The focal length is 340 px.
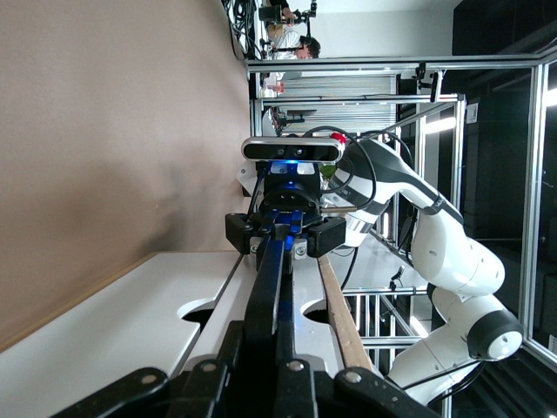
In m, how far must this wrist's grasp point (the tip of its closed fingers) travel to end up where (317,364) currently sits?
0.03

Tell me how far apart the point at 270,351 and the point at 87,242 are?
0.715 ft

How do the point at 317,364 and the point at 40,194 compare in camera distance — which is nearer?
the point at 317,364

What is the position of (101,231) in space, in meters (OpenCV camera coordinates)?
(-0.164, 0.017, 0.306)

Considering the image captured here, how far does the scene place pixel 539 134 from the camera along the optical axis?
1.35m

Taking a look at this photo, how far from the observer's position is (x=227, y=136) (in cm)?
90.7

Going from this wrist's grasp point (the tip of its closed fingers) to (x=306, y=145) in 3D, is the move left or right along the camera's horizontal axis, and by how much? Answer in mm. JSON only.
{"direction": "right", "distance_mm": 37}

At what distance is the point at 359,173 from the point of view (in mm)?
551

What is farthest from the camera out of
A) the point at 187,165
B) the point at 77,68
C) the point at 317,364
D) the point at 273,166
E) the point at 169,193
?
the point at 187,165

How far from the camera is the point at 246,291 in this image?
275mm

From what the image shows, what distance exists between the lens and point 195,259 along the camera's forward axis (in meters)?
0.37

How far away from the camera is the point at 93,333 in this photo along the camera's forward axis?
219 millimetres

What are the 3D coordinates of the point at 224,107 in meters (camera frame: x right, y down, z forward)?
(-0.147, -0.276, 0.883)

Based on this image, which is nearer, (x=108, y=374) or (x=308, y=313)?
(x=108, y=374)

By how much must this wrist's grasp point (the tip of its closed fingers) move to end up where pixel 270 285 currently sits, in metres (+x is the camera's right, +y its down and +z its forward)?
(0.005, -0.025, 0.007)

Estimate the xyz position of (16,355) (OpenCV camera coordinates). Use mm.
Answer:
(-155, 84, 196)

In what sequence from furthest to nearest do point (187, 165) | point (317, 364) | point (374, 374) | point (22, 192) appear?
point (187, 165) → point (22, 192) → point (317, 364) → point (374, 374)

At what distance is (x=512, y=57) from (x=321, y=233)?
146.7 centimetres

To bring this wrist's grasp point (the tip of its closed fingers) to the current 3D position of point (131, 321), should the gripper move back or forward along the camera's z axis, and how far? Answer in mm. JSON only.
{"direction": "forward", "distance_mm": 70}

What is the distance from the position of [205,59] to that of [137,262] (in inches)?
19.07

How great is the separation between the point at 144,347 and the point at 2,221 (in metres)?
0.11

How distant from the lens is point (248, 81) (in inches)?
54.23

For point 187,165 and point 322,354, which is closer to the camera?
point 322,354

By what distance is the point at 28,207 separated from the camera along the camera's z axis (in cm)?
21.9

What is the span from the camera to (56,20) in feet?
0.80

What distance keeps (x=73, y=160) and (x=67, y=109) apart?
0.04 meters
